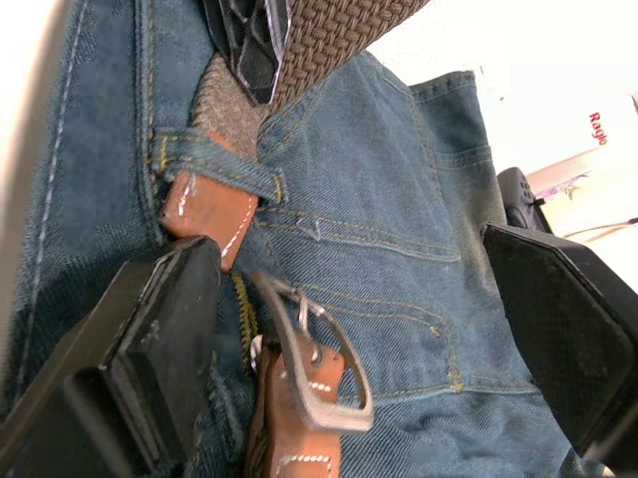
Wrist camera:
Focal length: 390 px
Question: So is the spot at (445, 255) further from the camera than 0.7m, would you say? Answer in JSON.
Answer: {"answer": false}

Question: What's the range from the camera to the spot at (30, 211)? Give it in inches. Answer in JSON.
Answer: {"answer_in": 3.2}

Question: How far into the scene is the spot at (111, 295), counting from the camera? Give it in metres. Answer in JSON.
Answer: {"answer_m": 0.065}

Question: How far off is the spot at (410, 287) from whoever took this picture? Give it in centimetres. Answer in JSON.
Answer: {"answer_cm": 20.8}

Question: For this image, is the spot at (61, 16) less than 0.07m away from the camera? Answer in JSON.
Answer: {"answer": false}

